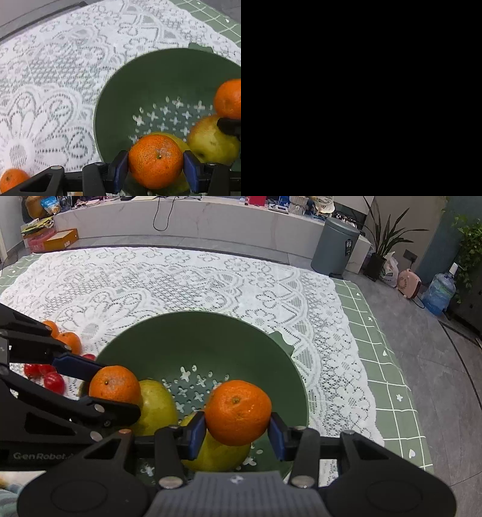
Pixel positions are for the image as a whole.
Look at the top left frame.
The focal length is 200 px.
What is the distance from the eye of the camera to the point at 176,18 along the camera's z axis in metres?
0.431

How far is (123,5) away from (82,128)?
356 mm

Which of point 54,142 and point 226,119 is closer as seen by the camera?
point 226,119

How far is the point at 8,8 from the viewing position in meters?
1.274

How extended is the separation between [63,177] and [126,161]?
0.054m

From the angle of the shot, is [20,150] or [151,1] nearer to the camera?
[20,150]

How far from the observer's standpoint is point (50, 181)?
0.272 feet

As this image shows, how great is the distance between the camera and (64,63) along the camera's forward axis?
14.16 inches

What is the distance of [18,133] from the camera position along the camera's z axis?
0.907 ft

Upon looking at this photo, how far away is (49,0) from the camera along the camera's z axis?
4.694 feet

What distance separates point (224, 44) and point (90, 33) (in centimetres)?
28.1

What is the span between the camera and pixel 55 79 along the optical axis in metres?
0.335

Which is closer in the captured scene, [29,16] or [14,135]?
[14,135]

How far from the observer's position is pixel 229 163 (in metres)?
0.182

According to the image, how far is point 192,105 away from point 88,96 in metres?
0.156

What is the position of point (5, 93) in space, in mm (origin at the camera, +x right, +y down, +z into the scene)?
(-216, -11, 329)

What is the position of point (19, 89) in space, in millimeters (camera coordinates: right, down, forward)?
(-186, -17, 332)
